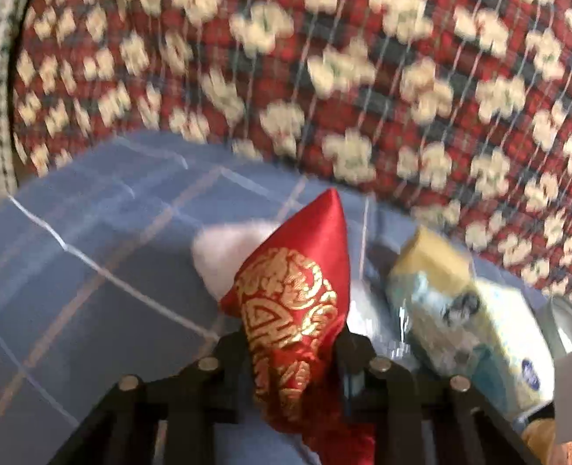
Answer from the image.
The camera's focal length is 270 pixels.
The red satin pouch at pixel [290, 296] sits 87 mm from the camera.
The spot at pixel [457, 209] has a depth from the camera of 333 mm.
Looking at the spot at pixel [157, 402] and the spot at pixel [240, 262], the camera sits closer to the spot at pixel [157, 402].
